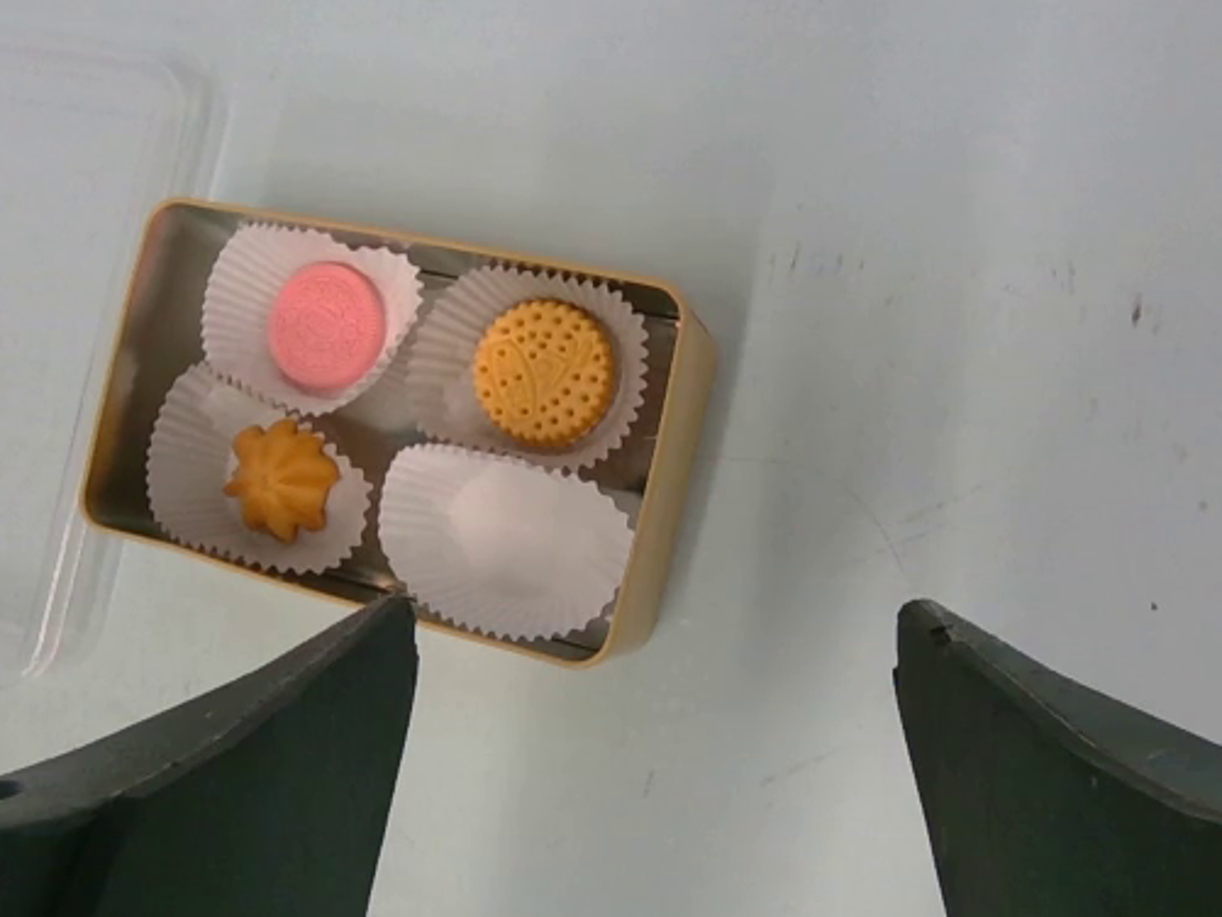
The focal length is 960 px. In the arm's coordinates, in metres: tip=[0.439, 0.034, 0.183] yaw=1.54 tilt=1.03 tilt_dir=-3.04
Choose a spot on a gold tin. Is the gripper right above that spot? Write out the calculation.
Gold tin: at (674, 481)
Going straight down, the gripper lands at: (771, 623)
Gap right in the picture ≈ -0.027 m
Gap up in the picture ≈ 0.045 m
Picture right, in the arm's axes = (cos(yaw), sin(yaw)) = (cos(1.54), sin(1.54)) = (0.031, 1.000)
Picture up, in the arm's axes = (-sin(yaw), cos(yaw)) = (-1.000, 0.031)
Move = gap right * picture right + gap up * picture up = -0.027 * (0.031, 1.000) + 0.045 * (-1.000, 0.031) = (-0.046, -0.026) m
Target = tip + move = (0.439, 0.034) + (-0.046, -0.026) = (0.393, 0.008) m
Length of the move = sqrt((-0.046)^2 + (-0.026)^2) = 0.053 m
Lined up (within 0.02 m)? 0.053 >= 0.02, so no
